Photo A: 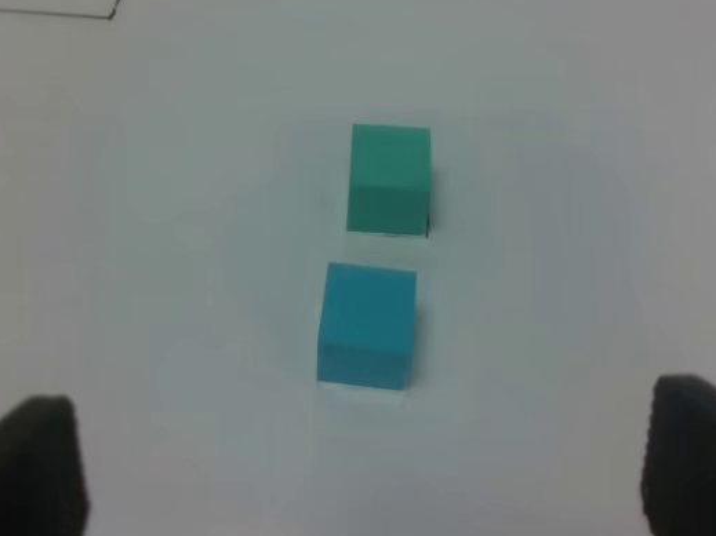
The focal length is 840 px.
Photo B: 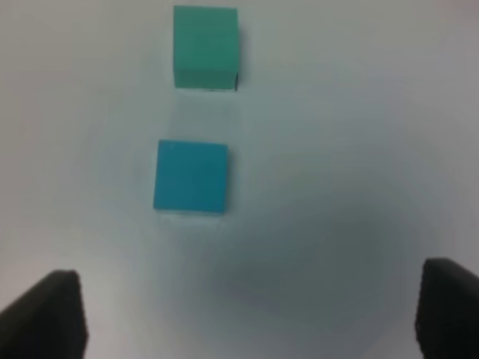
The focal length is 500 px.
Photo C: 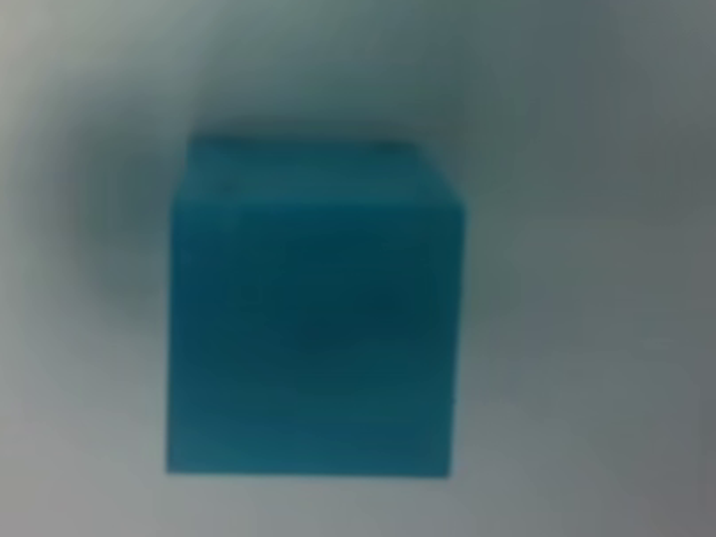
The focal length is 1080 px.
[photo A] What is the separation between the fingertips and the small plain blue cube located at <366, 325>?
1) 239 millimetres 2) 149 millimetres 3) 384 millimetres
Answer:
1)
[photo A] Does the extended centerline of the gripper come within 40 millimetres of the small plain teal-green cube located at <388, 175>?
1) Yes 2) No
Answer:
2)
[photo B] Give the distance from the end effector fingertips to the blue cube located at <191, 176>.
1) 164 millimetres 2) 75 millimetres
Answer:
1)
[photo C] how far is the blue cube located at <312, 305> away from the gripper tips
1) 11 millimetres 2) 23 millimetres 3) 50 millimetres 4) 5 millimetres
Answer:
2)
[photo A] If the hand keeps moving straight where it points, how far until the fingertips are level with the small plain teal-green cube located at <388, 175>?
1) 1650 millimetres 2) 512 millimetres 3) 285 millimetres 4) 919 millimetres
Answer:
3)
